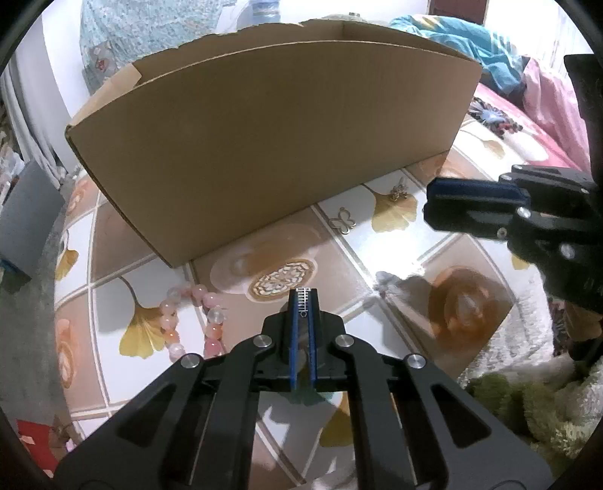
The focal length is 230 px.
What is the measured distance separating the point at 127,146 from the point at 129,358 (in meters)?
0.13

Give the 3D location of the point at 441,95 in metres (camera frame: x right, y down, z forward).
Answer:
(0.107, -0.112, 0.129)

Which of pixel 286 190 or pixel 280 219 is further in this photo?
pixel 280 219

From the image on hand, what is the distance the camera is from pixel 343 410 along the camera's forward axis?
96 millimetres

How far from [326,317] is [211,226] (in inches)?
3.30

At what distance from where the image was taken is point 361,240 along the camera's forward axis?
15.3 cm

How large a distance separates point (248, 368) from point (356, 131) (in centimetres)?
13.2

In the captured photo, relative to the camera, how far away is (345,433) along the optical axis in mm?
89

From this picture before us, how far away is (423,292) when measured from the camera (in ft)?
0.43

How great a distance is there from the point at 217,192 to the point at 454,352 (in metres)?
0.17

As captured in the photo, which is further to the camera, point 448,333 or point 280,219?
point 280,219

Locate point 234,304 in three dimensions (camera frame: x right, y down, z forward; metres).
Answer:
(-0.040, 0.038, 0.129)

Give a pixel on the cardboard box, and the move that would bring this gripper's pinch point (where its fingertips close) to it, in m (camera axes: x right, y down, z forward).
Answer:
(271, 151), offset (-0.015, -0.079, -0.021)

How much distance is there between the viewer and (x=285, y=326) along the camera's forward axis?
0.293ft

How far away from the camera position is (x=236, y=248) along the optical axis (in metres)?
0.15

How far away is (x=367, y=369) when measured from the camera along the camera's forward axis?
6.4 centimetres

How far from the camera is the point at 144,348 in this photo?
0.357 ft
